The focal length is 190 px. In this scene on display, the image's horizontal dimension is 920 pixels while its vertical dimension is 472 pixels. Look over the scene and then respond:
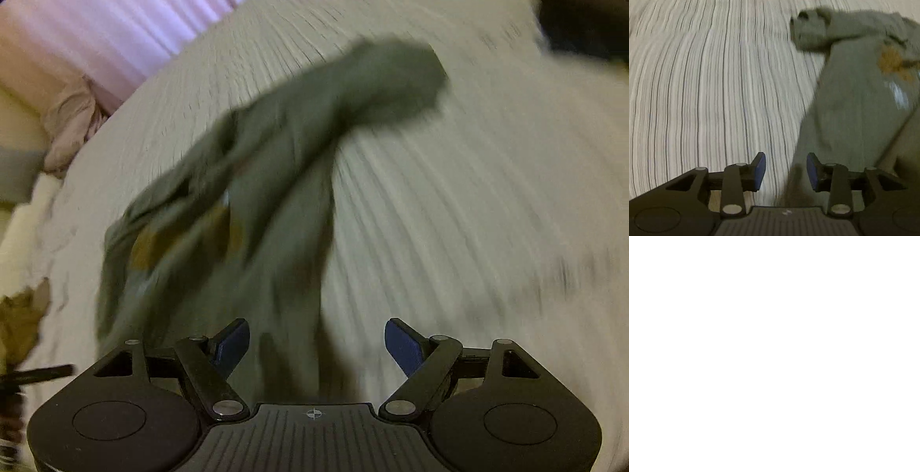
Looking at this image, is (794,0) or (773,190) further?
(794,0)

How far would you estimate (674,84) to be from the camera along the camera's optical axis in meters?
0.205

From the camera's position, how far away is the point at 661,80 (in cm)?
20.4

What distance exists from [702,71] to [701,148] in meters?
0.097

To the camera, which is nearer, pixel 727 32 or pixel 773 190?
pixel 773 190

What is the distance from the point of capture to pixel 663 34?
9.11 inches

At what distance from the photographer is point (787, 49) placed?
24.6 cm

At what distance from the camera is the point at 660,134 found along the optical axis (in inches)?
7.15

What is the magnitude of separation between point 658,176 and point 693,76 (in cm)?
12.7

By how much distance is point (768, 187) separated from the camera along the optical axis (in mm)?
181

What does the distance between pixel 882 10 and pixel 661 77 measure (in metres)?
0.482

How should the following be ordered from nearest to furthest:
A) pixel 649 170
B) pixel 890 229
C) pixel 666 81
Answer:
pixel 890 229 < pixel 649 170 < pixel 666 81

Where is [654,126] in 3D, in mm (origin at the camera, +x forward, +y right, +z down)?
(183, -142, 12)

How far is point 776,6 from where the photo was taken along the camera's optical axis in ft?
0.917

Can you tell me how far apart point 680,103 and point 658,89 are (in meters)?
0.042

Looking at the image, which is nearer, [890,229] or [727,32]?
[890,229]

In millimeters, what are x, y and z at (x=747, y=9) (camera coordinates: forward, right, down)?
(269, -49, -182)

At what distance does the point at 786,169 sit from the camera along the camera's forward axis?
0.622 feet

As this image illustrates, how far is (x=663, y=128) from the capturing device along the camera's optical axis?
7.28 inches

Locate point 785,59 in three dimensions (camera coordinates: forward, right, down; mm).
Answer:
(239, 15, -79)

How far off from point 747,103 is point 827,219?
170 mm

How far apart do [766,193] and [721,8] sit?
28.7 centimetres

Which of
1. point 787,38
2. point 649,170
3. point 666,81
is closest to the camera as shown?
point 649,170
